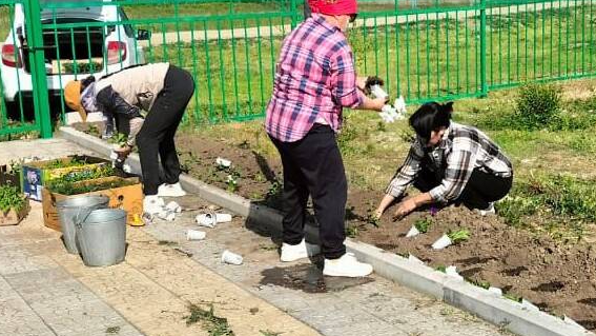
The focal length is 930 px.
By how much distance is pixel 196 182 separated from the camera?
8065 millimetres

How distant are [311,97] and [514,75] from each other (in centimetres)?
1074

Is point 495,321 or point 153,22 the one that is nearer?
point 495,321

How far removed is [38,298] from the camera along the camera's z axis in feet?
17.9

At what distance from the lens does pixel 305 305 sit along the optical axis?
514 centimetres

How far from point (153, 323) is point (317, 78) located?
5.21ft

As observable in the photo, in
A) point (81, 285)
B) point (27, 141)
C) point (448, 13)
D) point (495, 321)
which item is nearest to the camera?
point (495, 321)

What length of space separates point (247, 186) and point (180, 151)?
1.90 meters

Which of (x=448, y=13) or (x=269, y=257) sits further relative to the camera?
(x=448, y=13)

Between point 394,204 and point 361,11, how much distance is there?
9.63m

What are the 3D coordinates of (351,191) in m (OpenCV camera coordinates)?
(0.44, 0.19, 7.56)

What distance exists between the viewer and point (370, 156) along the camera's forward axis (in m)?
9.35

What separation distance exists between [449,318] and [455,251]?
3.15 ft

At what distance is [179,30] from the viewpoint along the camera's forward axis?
1150 centimetres

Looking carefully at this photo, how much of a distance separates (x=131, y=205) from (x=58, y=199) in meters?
0.54

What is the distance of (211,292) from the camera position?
5.44 m

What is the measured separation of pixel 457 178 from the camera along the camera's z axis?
238 inches

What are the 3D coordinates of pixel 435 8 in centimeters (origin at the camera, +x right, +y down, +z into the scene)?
(184, -211, 1229)

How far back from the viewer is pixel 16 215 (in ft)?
23.8

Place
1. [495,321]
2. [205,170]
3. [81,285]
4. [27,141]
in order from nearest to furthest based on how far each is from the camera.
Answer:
[495,321] → [81,285] → [205,170] → [27,141]

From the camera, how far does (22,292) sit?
5596mm

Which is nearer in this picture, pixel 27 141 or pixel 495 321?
pixel 495 321

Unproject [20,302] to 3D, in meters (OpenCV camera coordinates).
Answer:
(-1.58, 0.77, 5.40)
